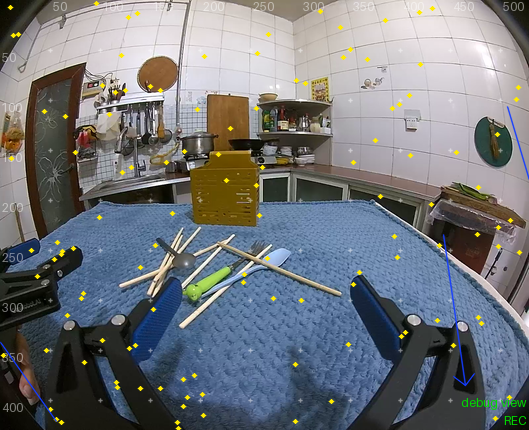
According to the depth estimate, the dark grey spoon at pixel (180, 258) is 27.9 cm from the camera.
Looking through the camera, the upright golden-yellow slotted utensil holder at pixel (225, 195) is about 44.3 cm away.
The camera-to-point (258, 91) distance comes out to 184.6 cm.
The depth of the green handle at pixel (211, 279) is 24.6 cm.
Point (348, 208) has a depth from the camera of 60.0 cm.
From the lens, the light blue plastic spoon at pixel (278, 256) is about 32.0 cm away.
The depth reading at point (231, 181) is 43.1 cm.
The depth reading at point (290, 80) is 200.7 cm.
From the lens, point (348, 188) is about 118.4 cm away.
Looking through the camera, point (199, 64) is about 142.1 cm away.
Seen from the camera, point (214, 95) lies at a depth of 159.3 cm.
